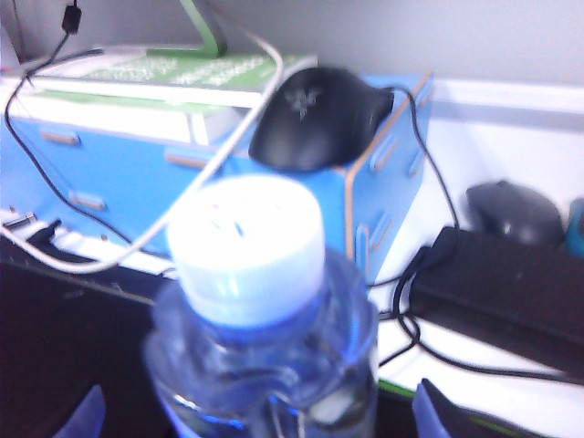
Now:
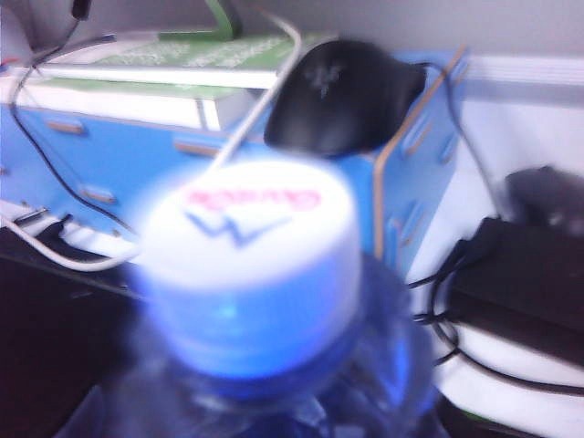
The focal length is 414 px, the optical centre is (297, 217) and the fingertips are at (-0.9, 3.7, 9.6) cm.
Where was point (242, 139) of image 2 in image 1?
[228, 153]
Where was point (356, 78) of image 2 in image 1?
[330, 103]
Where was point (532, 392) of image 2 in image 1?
[479, 377]
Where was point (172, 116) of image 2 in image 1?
[162, 130]
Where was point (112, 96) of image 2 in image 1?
[105, 109]
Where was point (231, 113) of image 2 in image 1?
[218, 129]
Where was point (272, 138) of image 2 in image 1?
[256, 154]
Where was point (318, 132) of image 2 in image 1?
[297, 150]
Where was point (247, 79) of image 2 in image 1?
[233, 98]
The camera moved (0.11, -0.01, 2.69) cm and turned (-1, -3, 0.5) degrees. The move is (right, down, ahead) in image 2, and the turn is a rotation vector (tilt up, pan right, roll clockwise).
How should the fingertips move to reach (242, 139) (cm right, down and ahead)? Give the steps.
Match in image 1: (228, 153)
Lens distortion: small
Corrected for the turn = (228, 153) rotated by (1, 3, -0.5) degrees = (249, 147)
Shift in y = 147 - 139 = 8 px, too small to triangulate
Estimated depth ~ 22.9 cm
Right of the camera = (x - centre x) * depth / focal length = (242 - 297) * 22.9 / 414 = -3.0 cm
Down from the camera = (y - centre y) * depth / focal length = (139 - 217) * 22.9 / 414 = -4.3 cm
From the fingertips = (right, down, depth) - fingertips = (-3.0, -4.3, 22.9) - (-0.9, 3.7, 9.6) = (-2.1, -8.0, 13.3) cm
If I closed now, would that point be between the fingertips? no
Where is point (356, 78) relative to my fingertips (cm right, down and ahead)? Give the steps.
Match in image 1: (330, 103)
Lens distortion: small
Corrected for the turn = (330, 103) rotated by (1, 3, -0.5) degrees = (351, 94)
Shift in y = 94 - 78 = 16 px
Pixels from centre = 94 - 217 = -123 px
Depth = (focal length * move down - pixels from centre * move ahead) / shift = (414 * (-0.01) - (-123) * 2.69) / 16 = (-4.14 - (-330.87)) / 16 = 326.73 / 16 = 20.4 cm
Right of the camera = (x - centre x) * depth / focal length = (356 - 297) * 20.4 / 414 = 2.9 cm
Down from the camera = (y - centre y) * depth / focal length = (78 - 217) * 20.4 / 414 = -6.8 cm
From the fingertips = (right, down, depth) - fingertips = (2.9, -6.8, 20.4) - (-0.9, 3.7, 9.6) = (3.8, -10.5, 10.8) cm
If I closed now, would that point be between the fingertips? no
